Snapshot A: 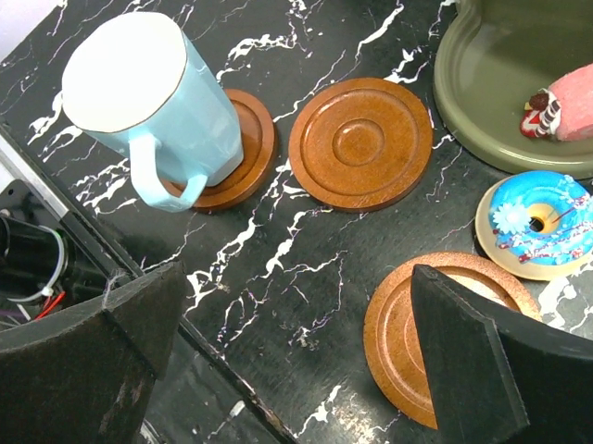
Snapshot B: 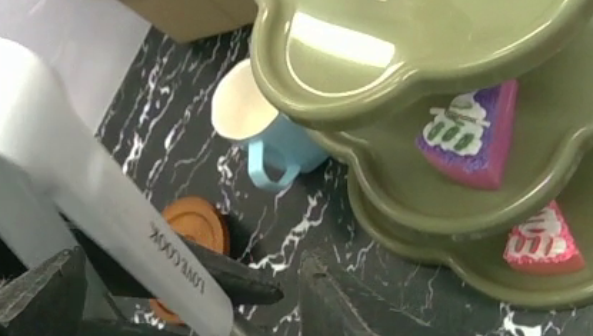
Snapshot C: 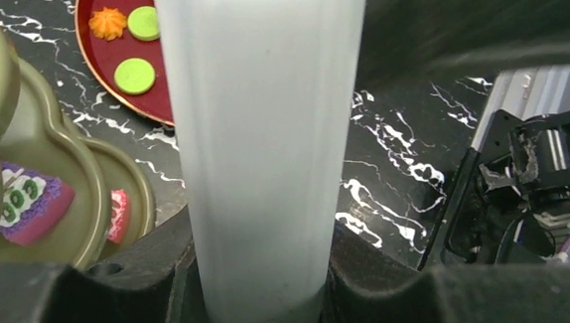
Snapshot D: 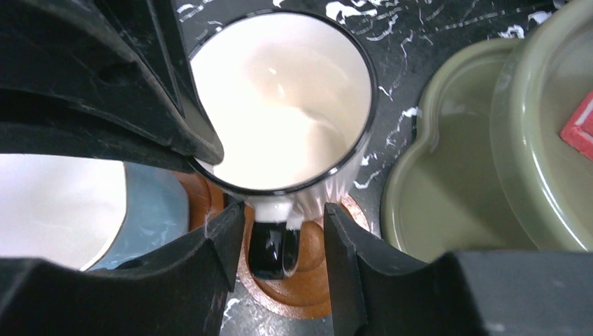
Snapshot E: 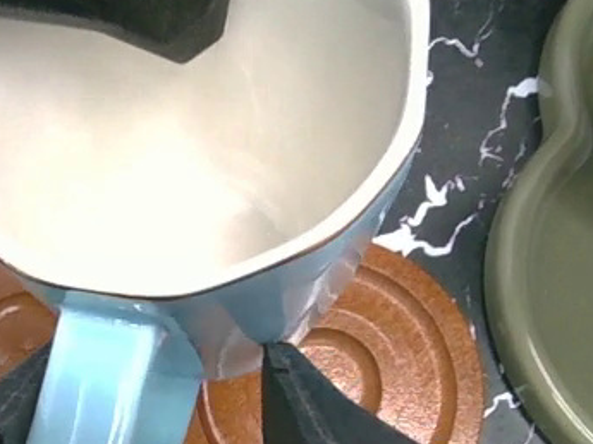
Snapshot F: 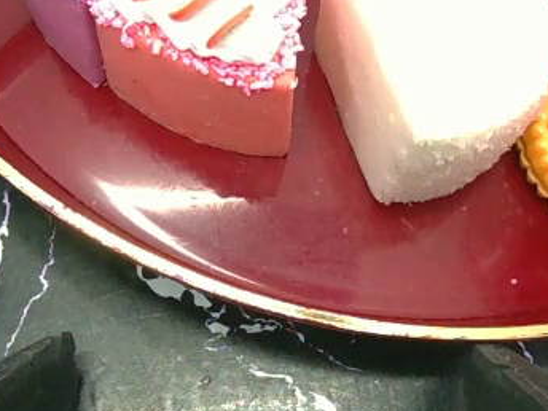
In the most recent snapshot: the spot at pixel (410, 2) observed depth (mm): 154
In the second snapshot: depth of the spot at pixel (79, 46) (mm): 847
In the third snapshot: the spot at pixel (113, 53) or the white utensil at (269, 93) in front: white utensil at (269, 93)
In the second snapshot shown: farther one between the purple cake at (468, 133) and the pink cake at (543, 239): pink cake
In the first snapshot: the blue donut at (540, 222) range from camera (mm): 252
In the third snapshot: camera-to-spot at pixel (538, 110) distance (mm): 575
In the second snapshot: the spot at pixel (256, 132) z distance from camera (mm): 538
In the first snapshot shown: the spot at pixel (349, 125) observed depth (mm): 312
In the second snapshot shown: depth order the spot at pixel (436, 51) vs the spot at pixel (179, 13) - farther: spot at pixel (179, 13)
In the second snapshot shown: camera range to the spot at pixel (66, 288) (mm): 122
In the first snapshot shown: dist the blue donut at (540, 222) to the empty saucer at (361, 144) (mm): 135
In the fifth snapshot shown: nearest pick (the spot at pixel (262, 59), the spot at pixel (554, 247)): spot at pixel (262, 59)
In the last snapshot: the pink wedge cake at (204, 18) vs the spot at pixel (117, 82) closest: pink wedge cake at (204, 18)
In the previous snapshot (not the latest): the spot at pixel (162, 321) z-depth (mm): 107
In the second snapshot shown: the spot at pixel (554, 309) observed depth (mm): 467
